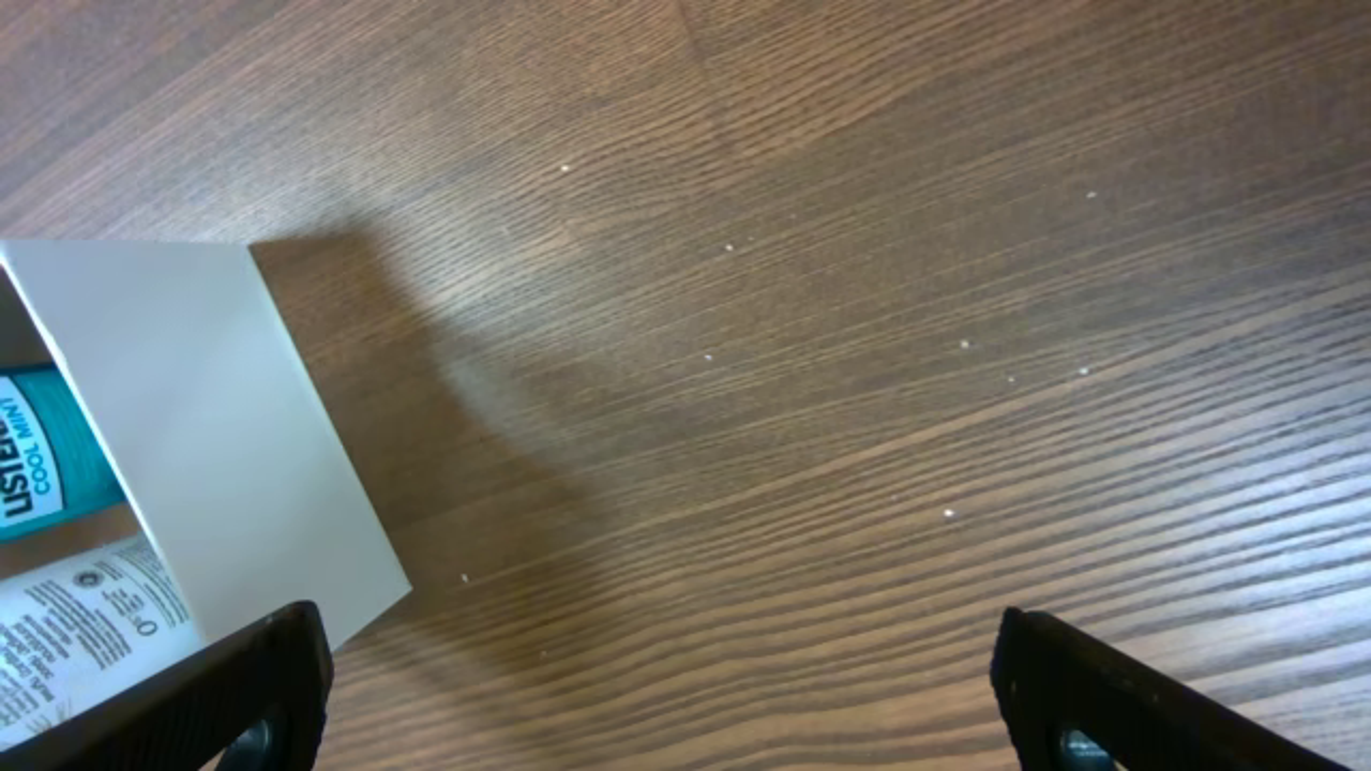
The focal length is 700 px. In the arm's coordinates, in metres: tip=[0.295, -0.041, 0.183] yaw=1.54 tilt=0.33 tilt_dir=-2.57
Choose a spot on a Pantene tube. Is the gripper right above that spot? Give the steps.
Pantene tube: at (97, 630)
Where the gripper would land: (771, 394)
Error right in the picture ≈ -0.209 m
Error up in the picture ≈ -0.067 m
Picture right, in the arm's axes = (cos(yaw), sin(yaw)) = (cos(1.54), sin(1.54)) = (0.031, 1.000)
Picture up, in the arm's axes = (-sin(yaw), cos(yaw)) = (-1.000, 0.031)
Move = error right × picture right + error up × picture up = -0.209 × (0.031, 1.000) + (-0.067) × (-1.000, 0.031) = (0.061, -0.211) m
New position = tip + move = (0.295, -0.041) + (0.061, -0.211) = (0.356, -0.252) m
Length of the move = √(0.061² + (-0.211)²) = 0.220 m
Lined up (within 0.02 m)? 0.220 ≥ 0.02, so no
